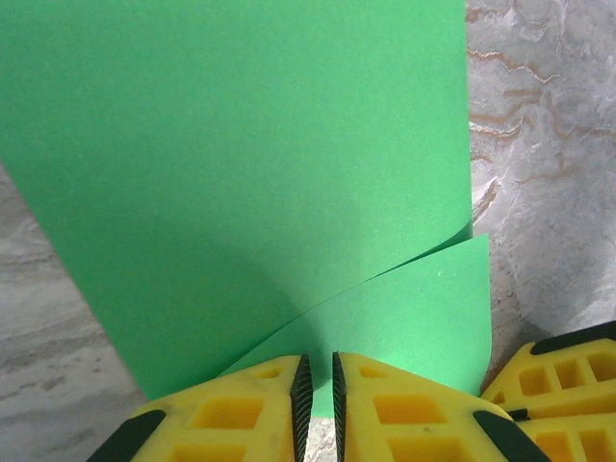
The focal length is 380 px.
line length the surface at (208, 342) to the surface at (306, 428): 0.032 metres
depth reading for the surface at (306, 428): 0.087 metres
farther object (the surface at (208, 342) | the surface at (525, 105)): the surface at (525, 105)
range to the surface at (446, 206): 0.110 metres
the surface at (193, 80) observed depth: 0.065 metres
